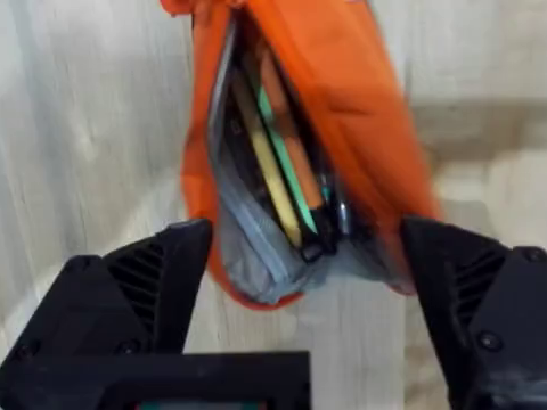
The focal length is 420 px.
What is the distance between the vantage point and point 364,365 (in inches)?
12.04

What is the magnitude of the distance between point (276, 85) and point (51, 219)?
0.20 meters

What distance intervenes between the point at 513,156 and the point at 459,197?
40 mm

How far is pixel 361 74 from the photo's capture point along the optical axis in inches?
7.47

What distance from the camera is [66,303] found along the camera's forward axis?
0.429ft

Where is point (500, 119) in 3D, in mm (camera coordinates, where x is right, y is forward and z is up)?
(136, 239, 52)

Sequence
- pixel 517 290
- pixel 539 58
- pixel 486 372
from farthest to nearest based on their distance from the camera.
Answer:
pixel 539 58 > pixel 517 290 > pixel 486 372

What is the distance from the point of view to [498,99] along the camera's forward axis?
0.776 ft

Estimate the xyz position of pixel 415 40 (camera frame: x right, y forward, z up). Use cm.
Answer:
(8.3, 23.6, 9.6)

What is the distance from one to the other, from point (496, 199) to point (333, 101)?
0.14m

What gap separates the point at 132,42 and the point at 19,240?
0.577 ft

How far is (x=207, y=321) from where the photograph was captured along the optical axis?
12.59 inches

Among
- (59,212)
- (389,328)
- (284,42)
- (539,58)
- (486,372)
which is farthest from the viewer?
(59,212)

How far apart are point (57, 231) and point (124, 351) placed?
9.45 inches

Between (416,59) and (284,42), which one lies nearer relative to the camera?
(284,42)

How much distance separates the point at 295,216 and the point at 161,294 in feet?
0.40

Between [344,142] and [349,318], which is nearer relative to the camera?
[344,142]

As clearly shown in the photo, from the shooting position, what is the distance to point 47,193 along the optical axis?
12.36 inches

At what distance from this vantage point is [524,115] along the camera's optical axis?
0.24 metres

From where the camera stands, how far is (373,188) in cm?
19.6

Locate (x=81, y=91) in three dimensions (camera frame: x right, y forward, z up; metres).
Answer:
(-0.127, 0.287, 0.076)

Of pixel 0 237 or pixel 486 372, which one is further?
pixel 0 237

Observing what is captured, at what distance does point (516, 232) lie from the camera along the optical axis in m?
0.26
